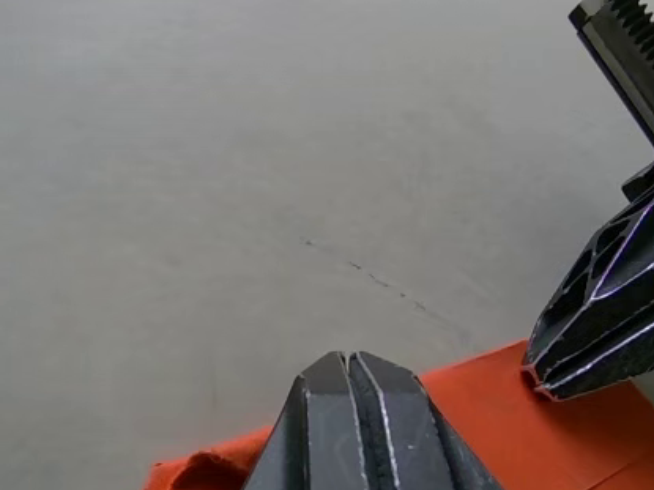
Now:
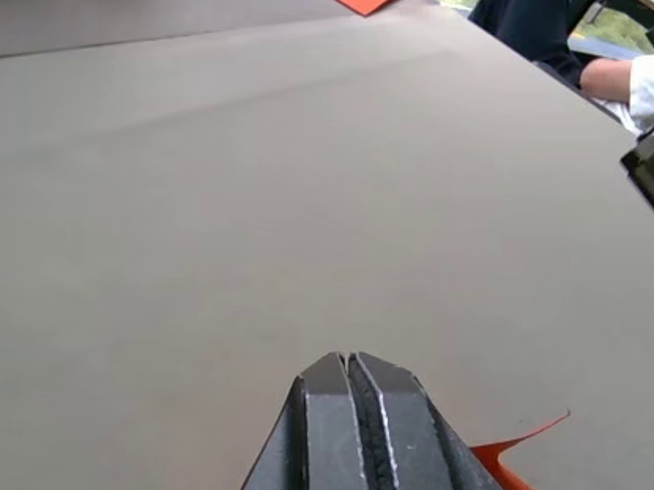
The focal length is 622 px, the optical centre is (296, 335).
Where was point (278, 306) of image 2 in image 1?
[261, 107]
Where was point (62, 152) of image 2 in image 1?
out of view
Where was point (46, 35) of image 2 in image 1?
out of view
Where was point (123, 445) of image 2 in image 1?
[14, 292]
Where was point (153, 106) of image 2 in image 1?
out of view
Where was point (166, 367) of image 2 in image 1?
[89, 182]
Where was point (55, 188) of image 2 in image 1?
out of view
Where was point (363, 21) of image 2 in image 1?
out of view
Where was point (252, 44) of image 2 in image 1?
out of view
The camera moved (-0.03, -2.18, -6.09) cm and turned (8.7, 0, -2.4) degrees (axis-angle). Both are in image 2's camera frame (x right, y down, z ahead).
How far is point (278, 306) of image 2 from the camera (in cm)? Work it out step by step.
Match in image 1: (261, 107)
Lens distortion: small
With the camera's turn undone = (261, 107) rotated by (-8.7, 0, 2.4) degrees = (270, 208)
Disparity in y = 208 - 306 = -98 px
Pixels from centre = 208 - 335 = -127 px
Depth = (focal length × move down - pixels from centre × move ahead) / disparity = (622 × (-2.18) - (-127) × (-6.09)) / (-98) = (-1355.96 - 773.43) / (-98) = -2129.39 / (-98) = 21.7 cm
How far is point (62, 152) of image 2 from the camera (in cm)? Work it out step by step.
Match in image 1: out of view, so can't triangulate
Depth ≈ 22.8 cm
